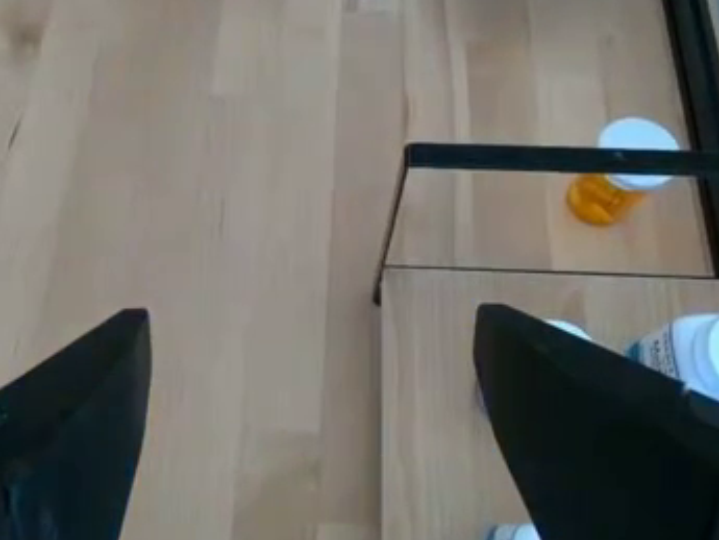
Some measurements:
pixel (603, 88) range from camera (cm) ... 50.7
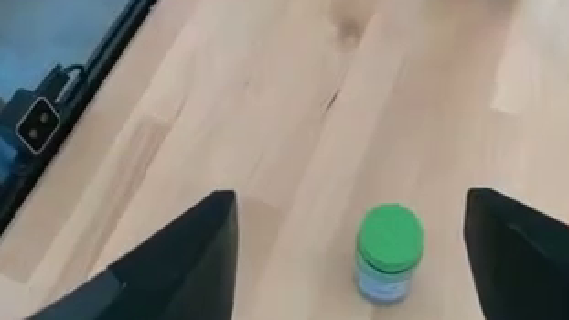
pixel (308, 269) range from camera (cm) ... 50.3
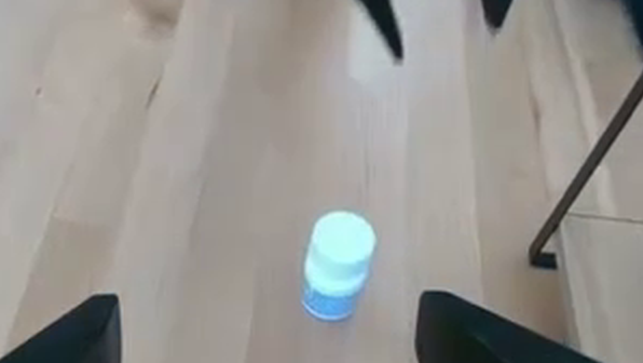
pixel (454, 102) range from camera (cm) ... 55.6
